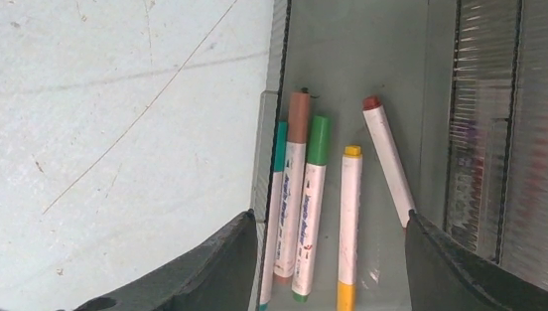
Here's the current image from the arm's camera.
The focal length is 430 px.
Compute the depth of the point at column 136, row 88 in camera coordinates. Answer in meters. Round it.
0.26 m
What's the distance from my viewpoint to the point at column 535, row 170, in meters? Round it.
0.16 m
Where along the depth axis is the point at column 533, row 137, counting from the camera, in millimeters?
165 mm
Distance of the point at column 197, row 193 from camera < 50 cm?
yep
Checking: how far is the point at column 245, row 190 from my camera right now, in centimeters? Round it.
28 cm
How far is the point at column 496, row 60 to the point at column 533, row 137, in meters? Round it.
0.05 m
